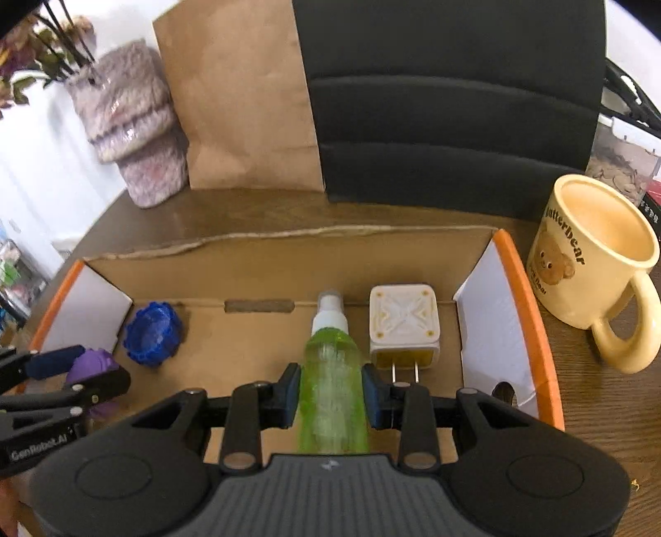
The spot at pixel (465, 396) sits 3.4 in from the camera.
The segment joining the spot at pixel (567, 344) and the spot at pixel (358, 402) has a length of 6.4 in.
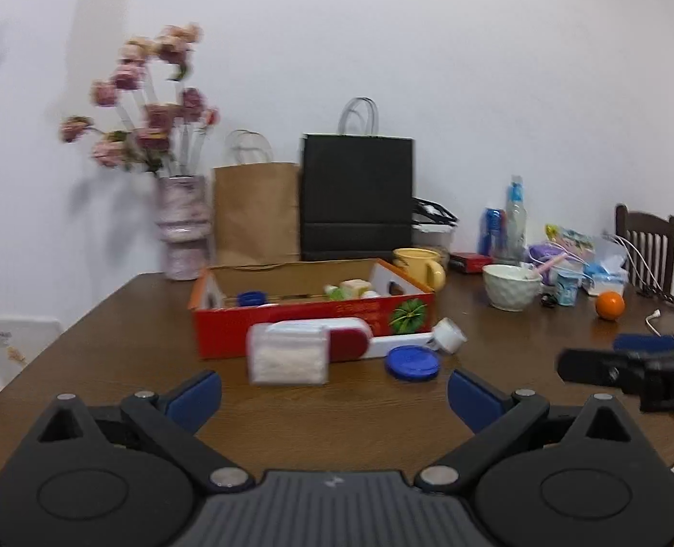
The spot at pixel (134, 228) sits 33.2 in from the camera.
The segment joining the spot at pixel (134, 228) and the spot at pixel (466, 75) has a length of 39.1 in.
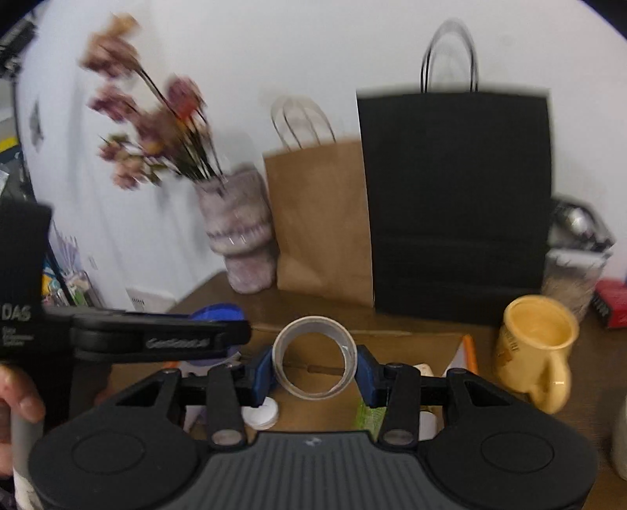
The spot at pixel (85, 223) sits 44.3 in from the camera.
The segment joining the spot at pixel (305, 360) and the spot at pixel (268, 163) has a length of 14.0 in.
